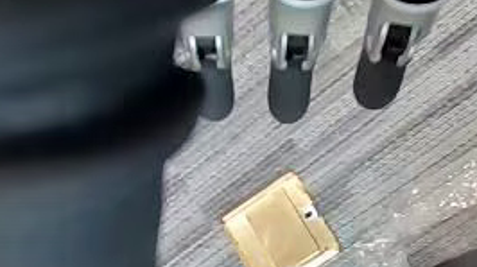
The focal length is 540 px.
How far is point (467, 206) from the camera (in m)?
0.588
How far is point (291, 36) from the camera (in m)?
0.136
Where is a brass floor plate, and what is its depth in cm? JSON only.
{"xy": [282, 233], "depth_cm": 64.9}
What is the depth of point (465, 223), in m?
0.587
